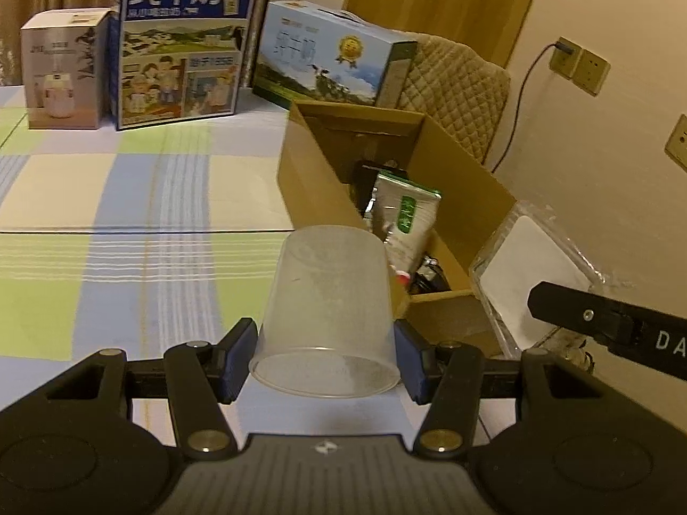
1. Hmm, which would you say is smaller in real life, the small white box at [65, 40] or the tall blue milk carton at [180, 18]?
The small white box.
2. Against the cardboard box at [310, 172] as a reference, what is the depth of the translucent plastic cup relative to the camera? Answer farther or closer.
Closer.
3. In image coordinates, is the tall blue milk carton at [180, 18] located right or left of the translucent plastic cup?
Left.
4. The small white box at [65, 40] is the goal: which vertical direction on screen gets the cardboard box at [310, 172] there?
Up.
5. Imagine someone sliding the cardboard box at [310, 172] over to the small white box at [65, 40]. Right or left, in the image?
Left.
